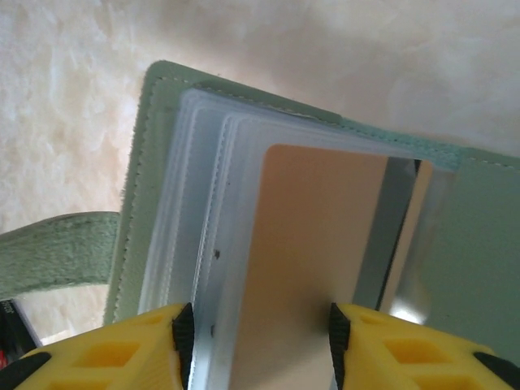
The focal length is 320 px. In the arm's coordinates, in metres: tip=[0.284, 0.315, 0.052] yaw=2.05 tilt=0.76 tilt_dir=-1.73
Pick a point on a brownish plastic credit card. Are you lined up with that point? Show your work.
Brownish plastic credit card: pixel (309, 260)
Spot straight below the gripper: (262, 319)
Offset right in the picture ≈ 0.011 m
Offset up in the picture ≈ 0.017 m
Picture right, in the arm's axes = (cos(yaw), sin(yaw)) = (cos(2.05), sin(2.05)) = (-0.461, 0.887)
Picture up, in the arm's axes = (-sin(yaw), cos(yaw)) = (-0.887, -0.461)
Move = offset right × picture right + offset up × picture up = 0.011 × (-0.461, 0.887) + 0.017 × (-0.887, -0.461) = (-0.020, 0.002) m
Goal = tip + move = (0.284, 0.315) + (-0.020, 0.002) = (0.264, 0.317) m
Length of the move = √((-0.020)² + 0.002²) = 0.02010 m
Lined up (within 0.02 m)? 0.02010 ≥ 0.02, so no
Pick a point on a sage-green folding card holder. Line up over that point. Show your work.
Sage-green folding card holder: pixel (155, 162)
Spot straight below the gripper: (262, 319)
Offset right in the picture ≈ -0.015 m
Offset up in the picture ≈ 0.045 m
Picture right, in the arm's axes = (cos(yaw), sin(yaw)) = (cos(2.05), sin(2.05)) = (-0.461, 0.887)
Picture up, in the arm's axes = (-sin(yaw), cos(yaw)) = (-0.887, -0.461)
Move = offset right × picture right + offset up × picture up = -0.015 × (-0.461, 0.887) + 0.045 × (-0.887, -0.461) = (-0.033, -0.034) m
Goal = tip + move = (0.284, 0.315) + (-0.033, -0.034) = (0.251, 0.281) m
Length of the move = √((-0.033)² + (-0.034)²) = 0.047 m
Lined up before moving (within 0.02 m)? 0.047 ≥ 0.02, so no
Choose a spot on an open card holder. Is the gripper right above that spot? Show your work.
Open card holder: pixel (155, 188)
Spot straight below the gripper: (262, 319)
Offset right in the picture ≈ -0.015 m
Offset up in the picture ≈ 0.038 m
Picture right, in the arm's axes = (cos(yaw), sin(yaw)) = (cos(2.05), sin(2.05)) = (-0.461, 0.887)
Picture up, in the arm's axes = (-sin(yaw), cos(yaw)) = (-0.887, -0.461)
Move = offset right × picture right + offset up × picture up = -0.015 × (-0.461, 0.887) + 0.038 × (-0.887, -0.461) = (-0.027, -0.031) m
Goal = tip + move = (0.284, 0.315) + (-0.027, -0.031) = (0.257, 0.284) m
Length of the move = √((-0.027)² + (-0.031)²) = 0.041 m
Lined up (within 0.02 m)? 0.041 ≥ 0.02, so no
